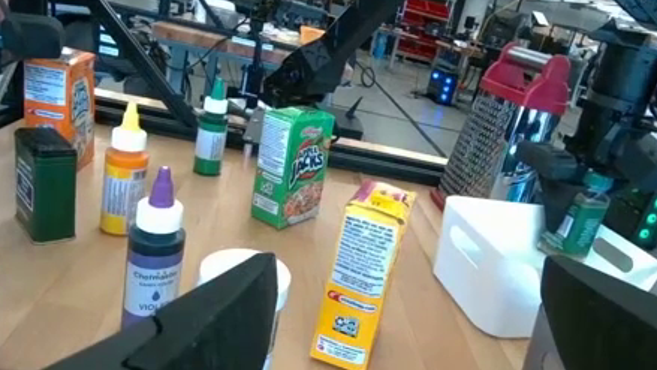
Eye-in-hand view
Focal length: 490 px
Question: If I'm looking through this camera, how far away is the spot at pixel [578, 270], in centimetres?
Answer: 9.0

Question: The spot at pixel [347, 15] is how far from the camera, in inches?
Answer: 25.7

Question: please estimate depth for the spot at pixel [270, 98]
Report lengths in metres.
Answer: 0.758

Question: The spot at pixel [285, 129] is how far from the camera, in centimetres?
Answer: 49.1

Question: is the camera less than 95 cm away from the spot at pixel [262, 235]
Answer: yep

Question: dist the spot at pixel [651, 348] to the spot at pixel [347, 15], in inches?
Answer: 25.0

